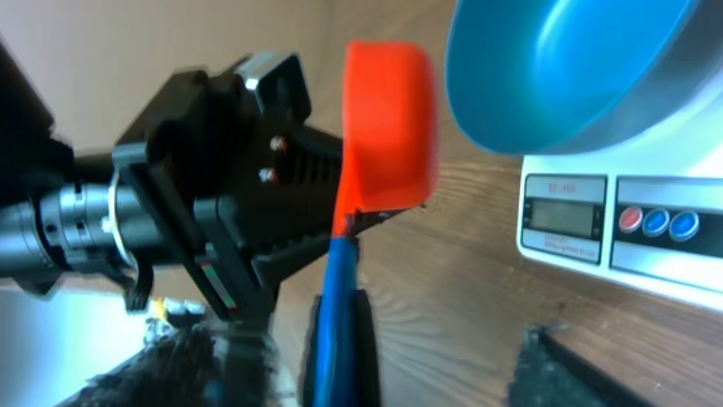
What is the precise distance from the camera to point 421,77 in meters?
0.137

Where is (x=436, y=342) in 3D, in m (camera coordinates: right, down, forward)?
(0.074, 0.138, 0.419)

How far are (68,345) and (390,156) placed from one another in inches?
61.22

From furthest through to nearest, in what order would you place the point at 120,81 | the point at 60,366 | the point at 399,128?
1. the point at 60,366
2. the point at 120,81
3. the point at 399,128

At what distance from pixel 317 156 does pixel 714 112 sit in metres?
0.198

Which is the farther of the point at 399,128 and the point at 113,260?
the point at 113,260

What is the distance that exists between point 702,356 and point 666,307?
2.8cm

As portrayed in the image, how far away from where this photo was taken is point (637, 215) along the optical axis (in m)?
0.238

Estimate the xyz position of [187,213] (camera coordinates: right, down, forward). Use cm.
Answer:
(-6.3, 0.4, 15.5)

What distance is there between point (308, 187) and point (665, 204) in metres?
0.194

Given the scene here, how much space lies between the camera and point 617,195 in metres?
0.250

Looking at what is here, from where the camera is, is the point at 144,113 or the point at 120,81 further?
the point at 120,81

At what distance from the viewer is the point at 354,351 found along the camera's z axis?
3.38 inches

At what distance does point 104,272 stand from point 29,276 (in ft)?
0.117

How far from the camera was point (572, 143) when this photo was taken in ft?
0.646

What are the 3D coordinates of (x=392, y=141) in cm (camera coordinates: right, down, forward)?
(1.0, -1.9, 13.1)

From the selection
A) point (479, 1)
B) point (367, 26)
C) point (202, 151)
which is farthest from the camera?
point (367, 26)

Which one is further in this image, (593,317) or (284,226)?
(593,317)

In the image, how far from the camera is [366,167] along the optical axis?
0.133 metres

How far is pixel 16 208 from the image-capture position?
17.1cm

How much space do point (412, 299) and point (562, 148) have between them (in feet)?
0.983

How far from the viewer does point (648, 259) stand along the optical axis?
0.760 feet

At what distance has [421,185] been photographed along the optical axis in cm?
14.3
